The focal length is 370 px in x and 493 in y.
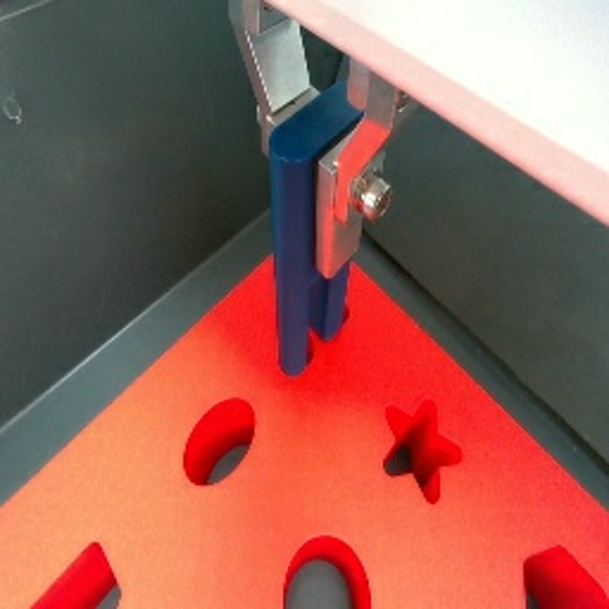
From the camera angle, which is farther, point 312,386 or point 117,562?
point 312,386

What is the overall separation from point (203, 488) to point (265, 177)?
0.20 meters

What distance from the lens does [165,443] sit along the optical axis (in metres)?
0.17

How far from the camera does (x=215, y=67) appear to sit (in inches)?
9.49

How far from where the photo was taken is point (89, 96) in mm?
200

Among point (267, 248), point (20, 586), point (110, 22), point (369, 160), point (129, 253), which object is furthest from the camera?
point (267, 248)

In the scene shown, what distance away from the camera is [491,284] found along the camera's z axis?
249mm

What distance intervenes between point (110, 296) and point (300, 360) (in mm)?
144

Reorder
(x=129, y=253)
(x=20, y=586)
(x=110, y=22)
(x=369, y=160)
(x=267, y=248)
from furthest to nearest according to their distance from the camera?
1. (x=267, y=248)
2. (x=129, y=253)
3. (x=110, y=22)
4. (x=20, y=586)
5. (x=369, y=160)

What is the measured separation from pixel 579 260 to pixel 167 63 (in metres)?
0.26

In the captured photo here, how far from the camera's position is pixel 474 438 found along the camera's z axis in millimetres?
178

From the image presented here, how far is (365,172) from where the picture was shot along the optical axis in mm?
116

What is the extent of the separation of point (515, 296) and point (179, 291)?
232 millimetres

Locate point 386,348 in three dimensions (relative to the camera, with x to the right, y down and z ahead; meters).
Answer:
(0.048, 0.018, 0.199)

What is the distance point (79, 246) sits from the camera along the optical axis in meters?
0.22

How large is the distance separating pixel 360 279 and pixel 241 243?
115 millimetres

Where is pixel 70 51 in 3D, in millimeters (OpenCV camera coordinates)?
(-116, -97, 188)

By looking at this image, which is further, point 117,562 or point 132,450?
point 132,450

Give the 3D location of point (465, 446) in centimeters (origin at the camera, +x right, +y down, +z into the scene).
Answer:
(8.0, 5.1, 17.6)

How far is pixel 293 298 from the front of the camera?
0.16m

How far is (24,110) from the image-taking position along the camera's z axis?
0.603ft

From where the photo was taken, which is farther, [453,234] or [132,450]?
[453,234]

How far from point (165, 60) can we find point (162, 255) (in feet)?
0.31
